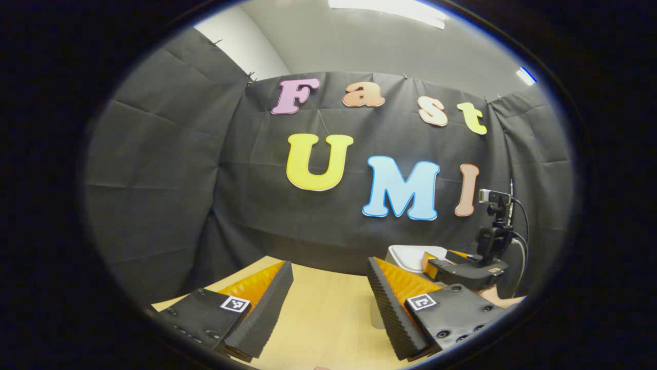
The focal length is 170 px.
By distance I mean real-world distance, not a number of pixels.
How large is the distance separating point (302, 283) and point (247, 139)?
1.009 metres

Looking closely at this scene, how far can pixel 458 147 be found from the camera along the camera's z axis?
71.0cm

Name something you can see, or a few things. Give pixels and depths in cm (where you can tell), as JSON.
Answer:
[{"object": "bin", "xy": [413, 256]}, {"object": "wooden desk", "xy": [318, 308], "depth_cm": 46.1}, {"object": "stand", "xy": [495, 226]}]

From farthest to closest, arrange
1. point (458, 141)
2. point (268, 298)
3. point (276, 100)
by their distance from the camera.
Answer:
point (276, 100) > point (458, 141) > point (268, 298)

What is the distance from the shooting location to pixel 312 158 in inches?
33.72

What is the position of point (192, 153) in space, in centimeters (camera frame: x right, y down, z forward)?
(-84.0, -25.5, 75.6)

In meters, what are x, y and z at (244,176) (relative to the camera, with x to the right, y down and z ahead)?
(-0.500, -0.091, 0.914)

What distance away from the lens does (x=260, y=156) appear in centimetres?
90.8

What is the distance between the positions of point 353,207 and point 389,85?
36.29 inches

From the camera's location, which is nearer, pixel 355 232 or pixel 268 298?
pixel 268 298

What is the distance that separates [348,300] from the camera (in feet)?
1.753

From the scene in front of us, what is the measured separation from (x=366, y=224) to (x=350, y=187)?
0.728ft

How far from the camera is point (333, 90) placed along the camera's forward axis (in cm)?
89.7

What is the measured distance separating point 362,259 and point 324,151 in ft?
2.220

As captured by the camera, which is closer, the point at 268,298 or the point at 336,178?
the point at 268,298

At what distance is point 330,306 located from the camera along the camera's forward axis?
481mm

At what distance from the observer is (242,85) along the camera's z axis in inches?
40.33

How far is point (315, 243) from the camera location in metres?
0.818
